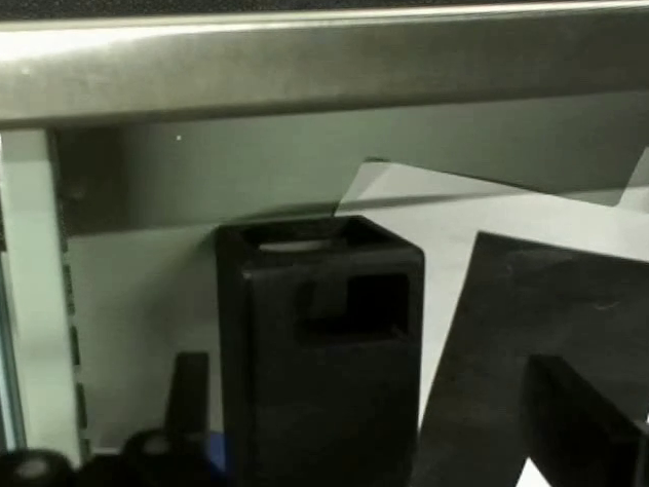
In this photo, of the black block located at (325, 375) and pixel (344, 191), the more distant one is pixel (344, 191).
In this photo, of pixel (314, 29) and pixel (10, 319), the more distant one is pixel (10, 319).
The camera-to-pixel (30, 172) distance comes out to 140mm.
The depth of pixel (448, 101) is 149mm.
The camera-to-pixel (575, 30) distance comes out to 152mm.
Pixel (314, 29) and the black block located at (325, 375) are 83mm apart.
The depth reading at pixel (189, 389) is 137mm.
